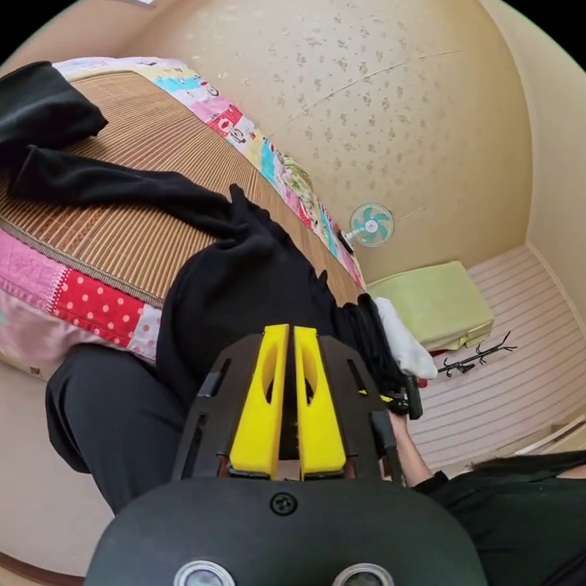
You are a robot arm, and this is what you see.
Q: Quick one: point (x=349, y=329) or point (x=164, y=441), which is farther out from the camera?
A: Point (x=349, y=329)
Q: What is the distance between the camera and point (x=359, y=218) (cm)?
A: 189.1 centimeters
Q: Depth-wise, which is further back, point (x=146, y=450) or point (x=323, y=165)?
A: Point (x=323, y=165)
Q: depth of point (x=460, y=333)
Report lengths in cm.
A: 209.0 centimeters
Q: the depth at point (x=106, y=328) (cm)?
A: 22.3 centimeters
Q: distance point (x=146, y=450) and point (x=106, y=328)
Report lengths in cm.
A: 16.1 centimeters
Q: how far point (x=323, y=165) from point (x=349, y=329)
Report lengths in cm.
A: 153.7 centimeters
